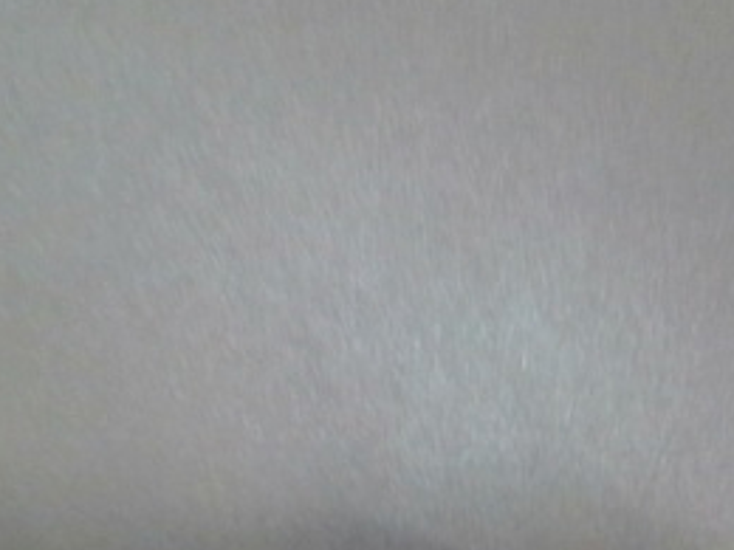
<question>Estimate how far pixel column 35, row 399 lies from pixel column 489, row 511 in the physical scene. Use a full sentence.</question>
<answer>The distance from pixel column 489, row 511 to pixel column 35, row 399 is 71 mm.</answer>
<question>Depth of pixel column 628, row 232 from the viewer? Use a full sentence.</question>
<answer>The range from the camera to pixel column 628, row 232 is 168 mm.</answer>
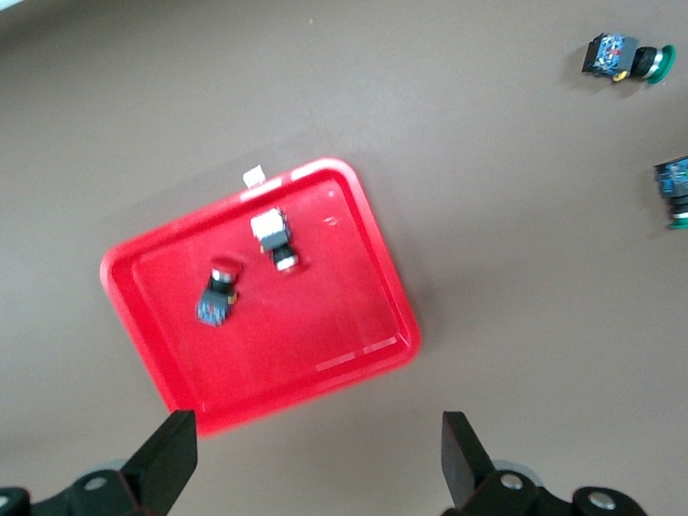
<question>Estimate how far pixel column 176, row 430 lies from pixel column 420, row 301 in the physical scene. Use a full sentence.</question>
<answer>The distance from pixel column 420, row 301 to pixel column 176, row 430 is 410 mm.</answer>
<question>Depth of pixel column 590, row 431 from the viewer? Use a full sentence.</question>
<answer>The range from the camera to pixel column 590, row 431 is 538 mm.</answer>
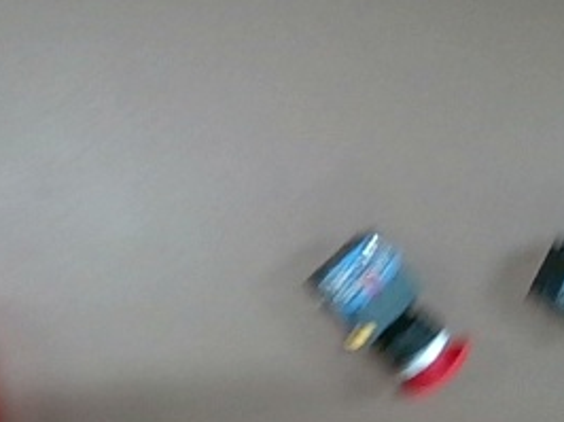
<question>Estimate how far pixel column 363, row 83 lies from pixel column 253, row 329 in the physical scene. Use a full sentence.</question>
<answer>The distance from pixel column 253, row 329 to pixel column 363, row 83 is 135 mm.</answer>
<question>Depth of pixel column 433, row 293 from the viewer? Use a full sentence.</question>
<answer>The range from the camera to pixel column 433, row 293 is 431 mm.</answer>
